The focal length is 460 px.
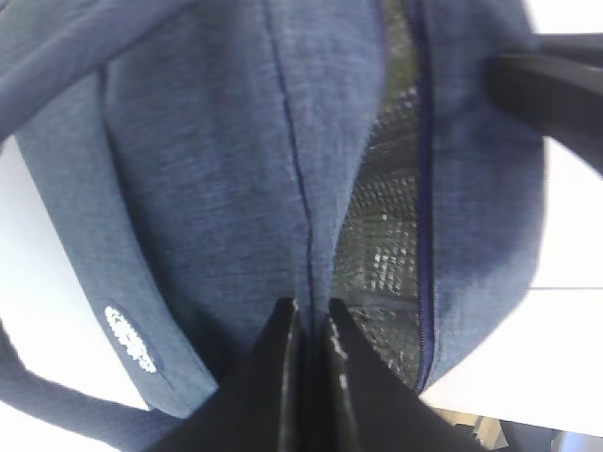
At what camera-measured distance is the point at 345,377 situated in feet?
0.267

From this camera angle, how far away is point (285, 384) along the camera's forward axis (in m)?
0.079

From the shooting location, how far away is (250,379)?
8.0 centimetres

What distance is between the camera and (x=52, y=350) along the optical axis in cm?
21.1

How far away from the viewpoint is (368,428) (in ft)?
0.215

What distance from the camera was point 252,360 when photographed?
0.086m

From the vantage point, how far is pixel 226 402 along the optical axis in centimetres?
7.3

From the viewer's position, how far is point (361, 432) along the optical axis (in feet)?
0.211
